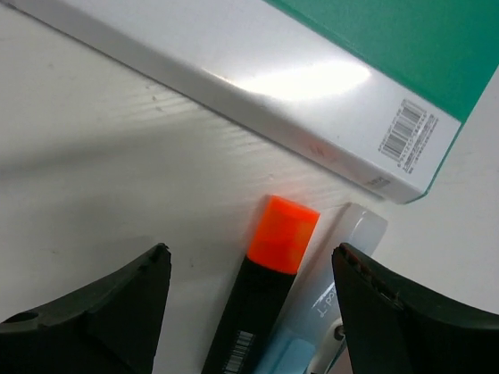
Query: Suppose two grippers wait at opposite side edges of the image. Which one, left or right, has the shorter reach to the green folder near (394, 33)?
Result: right
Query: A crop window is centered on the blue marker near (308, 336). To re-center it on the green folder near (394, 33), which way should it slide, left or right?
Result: right
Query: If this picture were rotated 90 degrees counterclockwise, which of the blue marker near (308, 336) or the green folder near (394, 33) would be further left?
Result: the green folder
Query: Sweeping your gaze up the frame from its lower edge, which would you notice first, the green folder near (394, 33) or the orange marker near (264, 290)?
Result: the orange marker
